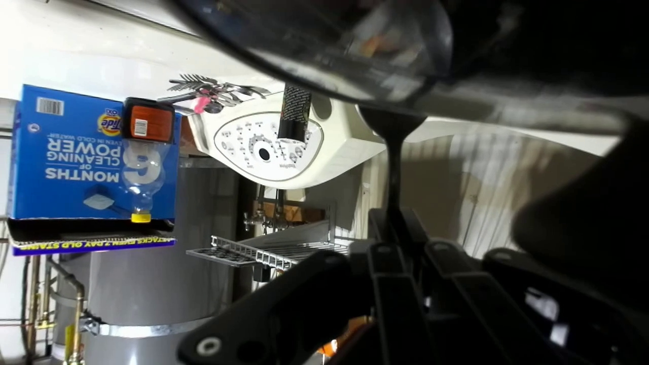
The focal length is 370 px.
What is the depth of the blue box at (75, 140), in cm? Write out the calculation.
True span ≈ 24.3 cm
Edges: (69, 218), (79, 94)
Span in pixels = √((79 − 69)² + (218 − 94)²) = 124 px
Distance from the camera = focal length × true span / span in pixels = 370 × 24.3 / 124 = 72.5 cm
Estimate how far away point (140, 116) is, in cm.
74.4
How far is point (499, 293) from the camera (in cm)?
9.5
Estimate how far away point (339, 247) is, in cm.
103.9
